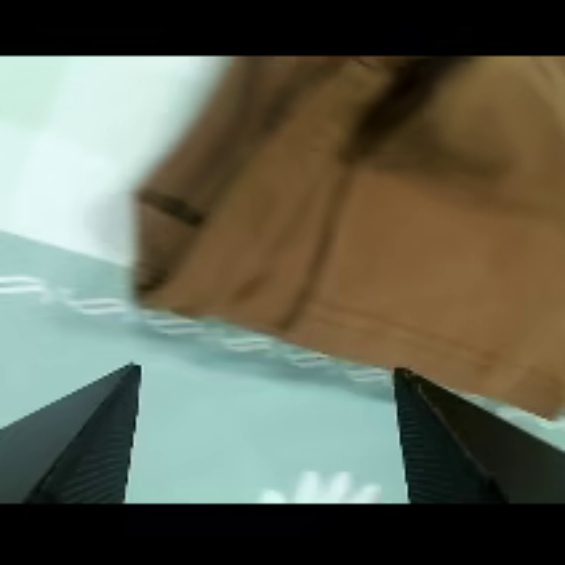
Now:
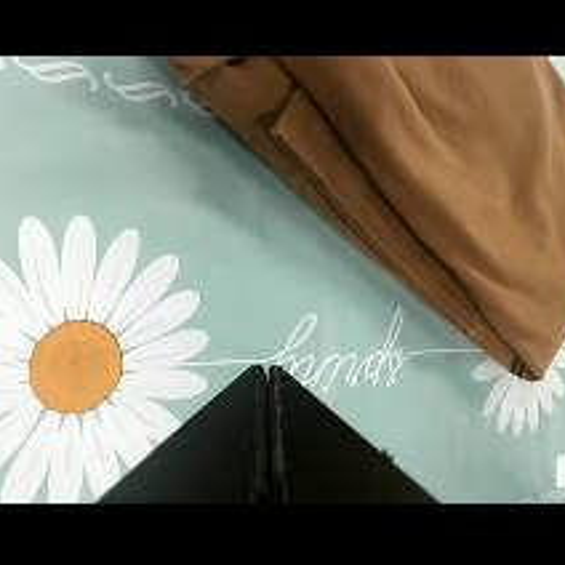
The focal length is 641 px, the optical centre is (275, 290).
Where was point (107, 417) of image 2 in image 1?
out of view
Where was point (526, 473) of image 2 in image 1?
out of view
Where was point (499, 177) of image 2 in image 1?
out of view
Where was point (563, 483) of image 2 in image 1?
out of view
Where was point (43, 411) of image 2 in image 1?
out of view
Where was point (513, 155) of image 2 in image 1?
out of view
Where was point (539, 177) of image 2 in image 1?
out of view
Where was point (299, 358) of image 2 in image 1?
out of view
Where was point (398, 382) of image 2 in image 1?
out of view
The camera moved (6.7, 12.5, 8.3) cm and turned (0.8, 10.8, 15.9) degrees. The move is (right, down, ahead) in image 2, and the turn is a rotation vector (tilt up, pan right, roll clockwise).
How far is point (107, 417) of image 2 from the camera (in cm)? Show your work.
Same point in image 1: out of view, so can't triangulate
Estimated depth ~ 26.8 cm
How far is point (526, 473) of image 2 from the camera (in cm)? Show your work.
Same point in image 1: out of view, so can't triangulate
Estimated depth ~ 45.2 cm
